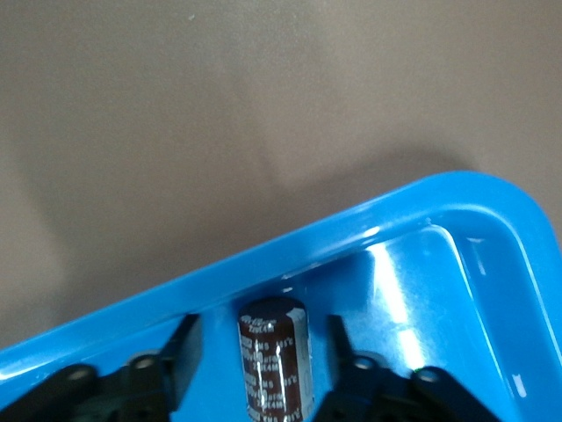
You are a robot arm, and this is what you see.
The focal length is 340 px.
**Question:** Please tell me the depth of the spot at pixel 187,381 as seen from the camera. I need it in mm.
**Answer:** 137

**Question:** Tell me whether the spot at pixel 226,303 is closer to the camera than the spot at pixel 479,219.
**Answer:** No.

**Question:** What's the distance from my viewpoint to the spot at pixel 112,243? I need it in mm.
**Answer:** 163

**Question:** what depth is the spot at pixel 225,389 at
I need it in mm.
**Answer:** 166

